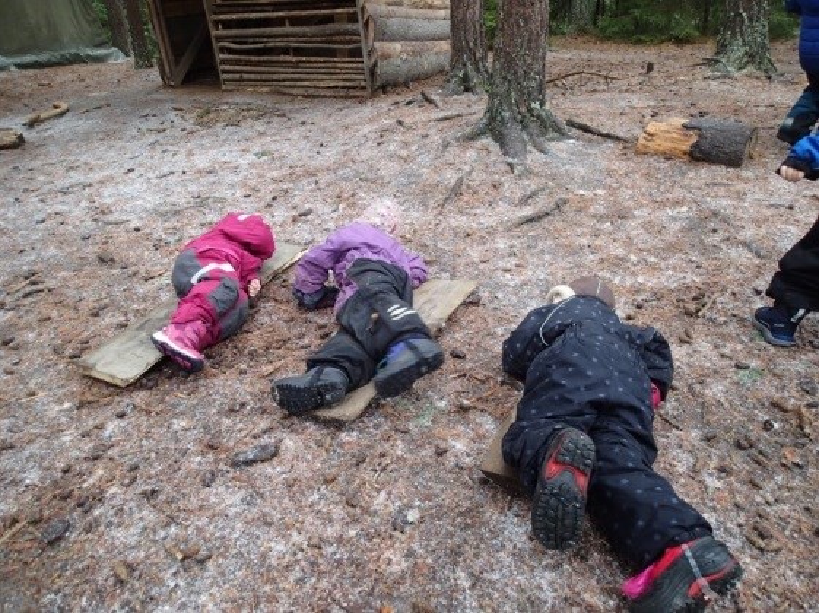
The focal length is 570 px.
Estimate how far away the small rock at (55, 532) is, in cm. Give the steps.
Opposite edges: (42, 543), (67, 519)
Real span: about 15.8 cm
Span in the image = sqrt((67 - 42)^2 + (543 - 519)^2) = 35 px
Distance = focal length * real span / span in the image = 570 * 15.8 / 35 = 257.3 cm
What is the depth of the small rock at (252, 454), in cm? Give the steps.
Opposite edges: (230, 463), (279, 447)
Real span: about 27.1 cm
Span in the image = sqrt((279 - 230)^2 + (463 - 447)^2) = 52 px
Distance = focal length * real span / span in the image = 570 * 27.1 / 52 = 297.1 cm
